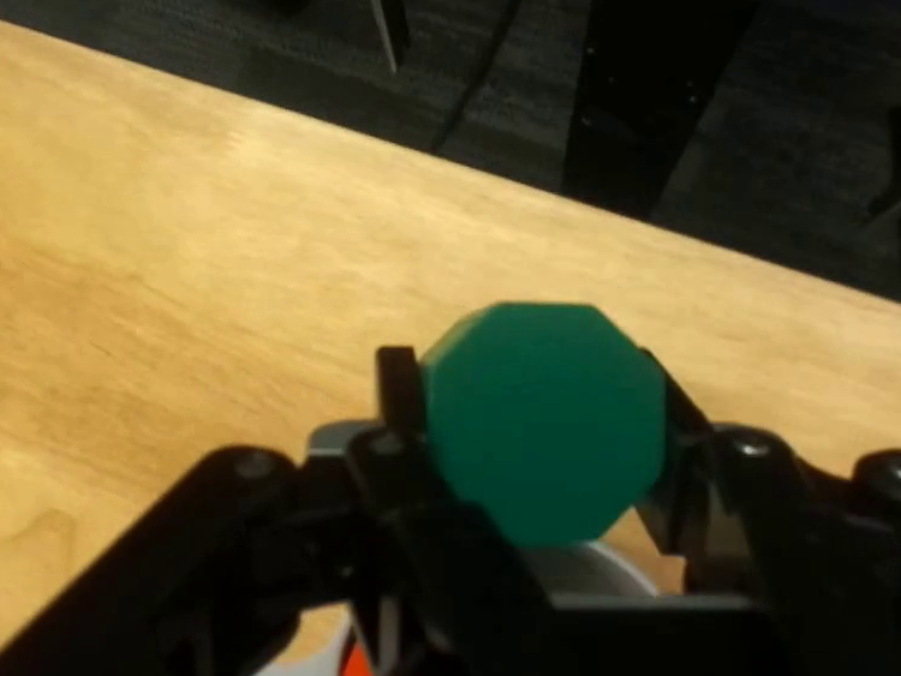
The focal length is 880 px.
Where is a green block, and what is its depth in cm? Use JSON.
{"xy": [543, 389], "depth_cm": 14.0}
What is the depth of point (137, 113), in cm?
31.2
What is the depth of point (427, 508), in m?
0.104
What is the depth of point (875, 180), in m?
0.997
